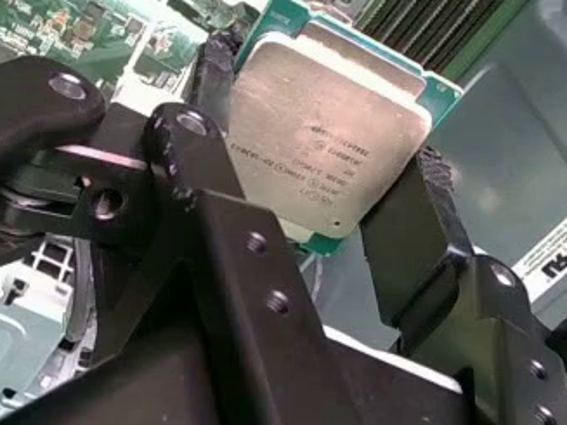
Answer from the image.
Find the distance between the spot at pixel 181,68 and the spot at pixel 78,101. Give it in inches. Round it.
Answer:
7 inches
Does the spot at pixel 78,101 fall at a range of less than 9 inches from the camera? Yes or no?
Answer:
yes
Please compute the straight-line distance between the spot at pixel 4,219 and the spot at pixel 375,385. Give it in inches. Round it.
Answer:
2 inches
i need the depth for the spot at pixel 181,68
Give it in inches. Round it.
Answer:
11 inches
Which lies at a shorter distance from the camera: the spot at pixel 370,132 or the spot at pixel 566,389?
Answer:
the spot at pixel 566,389
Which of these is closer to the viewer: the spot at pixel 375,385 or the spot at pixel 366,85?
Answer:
the spot at pixel 375,385
